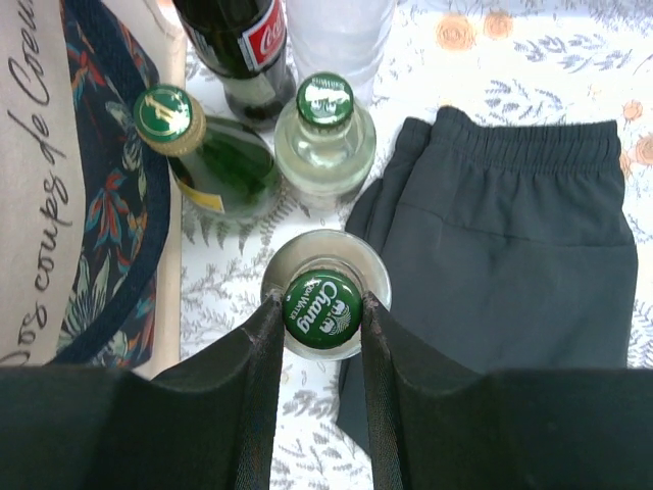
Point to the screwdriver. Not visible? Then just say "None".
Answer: None
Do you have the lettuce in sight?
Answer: no
